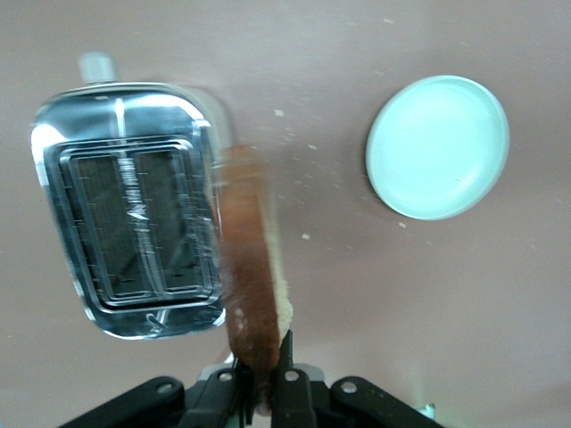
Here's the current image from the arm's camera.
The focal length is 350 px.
Find the slice and give the pixel. (252, 281)
does the camera sit more than 0.29 meters from pixel (446, 327) Yes.
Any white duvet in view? No.
